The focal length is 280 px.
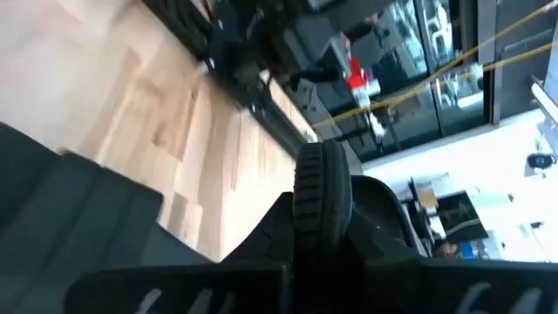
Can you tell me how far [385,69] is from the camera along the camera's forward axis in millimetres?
4411

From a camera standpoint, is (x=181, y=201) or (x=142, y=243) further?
(x=181, y=201)

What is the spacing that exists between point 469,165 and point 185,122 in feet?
17.982

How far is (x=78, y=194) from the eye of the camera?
0.169m

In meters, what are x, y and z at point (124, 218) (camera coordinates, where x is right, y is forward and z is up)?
(-0.105, 0.182, -0.039)

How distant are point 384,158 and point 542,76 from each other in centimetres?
264.5

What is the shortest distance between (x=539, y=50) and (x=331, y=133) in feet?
10.059

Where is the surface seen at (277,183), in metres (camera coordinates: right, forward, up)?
(-0.014, 0.541, -0.047)

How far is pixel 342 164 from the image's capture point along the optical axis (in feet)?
0.307

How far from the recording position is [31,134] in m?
0.206

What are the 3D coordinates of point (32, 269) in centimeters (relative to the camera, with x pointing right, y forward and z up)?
(-13.0, 14.3, -5.6)

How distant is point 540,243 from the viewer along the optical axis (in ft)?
11.796

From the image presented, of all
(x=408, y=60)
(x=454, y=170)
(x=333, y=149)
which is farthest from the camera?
(x=454, y=170)

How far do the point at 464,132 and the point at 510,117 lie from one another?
2.376 ft

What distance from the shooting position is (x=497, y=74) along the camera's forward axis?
4218 mm

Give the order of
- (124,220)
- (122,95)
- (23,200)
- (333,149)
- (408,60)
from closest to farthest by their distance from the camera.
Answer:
(333,149) → (23,200) → (124,220) → (122,95) → (408,60)

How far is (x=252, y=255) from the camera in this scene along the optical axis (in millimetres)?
61

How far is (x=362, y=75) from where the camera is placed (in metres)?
2.659

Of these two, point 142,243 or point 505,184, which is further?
point 505,184

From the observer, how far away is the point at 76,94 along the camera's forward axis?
245 mm

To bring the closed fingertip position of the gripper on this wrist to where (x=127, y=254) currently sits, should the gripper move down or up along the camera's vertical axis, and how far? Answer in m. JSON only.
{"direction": "down", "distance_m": 0.041}

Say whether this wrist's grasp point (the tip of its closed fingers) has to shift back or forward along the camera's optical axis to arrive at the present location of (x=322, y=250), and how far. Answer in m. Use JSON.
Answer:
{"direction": "back", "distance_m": 0.034}

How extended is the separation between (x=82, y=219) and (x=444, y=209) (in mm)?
3839

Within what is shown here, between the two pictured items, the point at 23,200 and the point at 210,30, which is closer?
the point at 23,200

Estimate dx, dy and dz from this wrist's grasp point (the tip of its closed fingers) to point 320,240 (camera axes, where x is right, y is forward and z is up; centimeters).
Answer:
(-0.1, -3.4, -0.3)

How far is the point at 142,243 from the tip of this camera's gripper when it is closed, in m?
0.135

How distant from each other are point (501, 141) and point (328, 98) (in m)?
3.048
